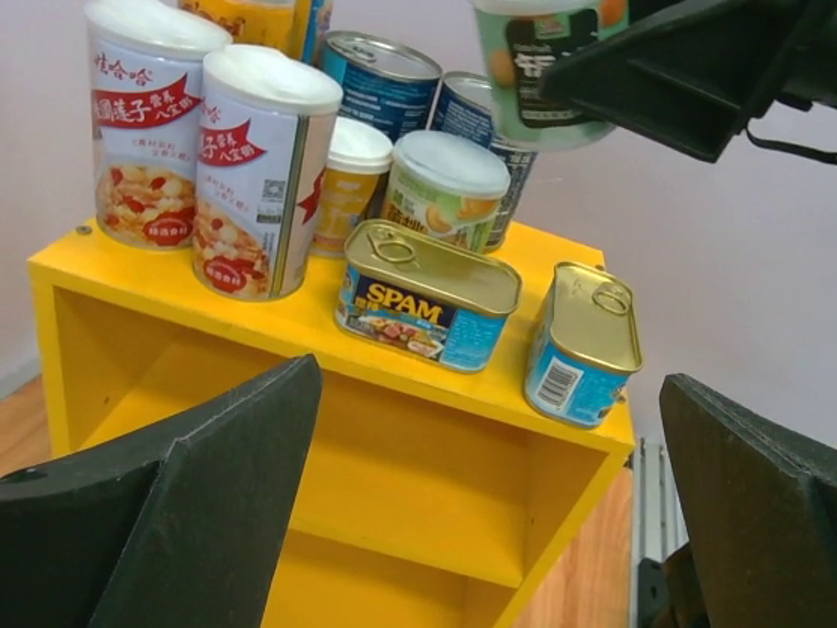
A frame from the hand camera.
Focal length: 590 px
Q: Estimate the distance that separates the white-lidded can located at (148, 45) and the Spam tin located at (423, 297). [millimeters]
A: 179 mm.
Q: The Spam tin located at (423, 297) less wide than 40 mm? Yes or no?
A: No.
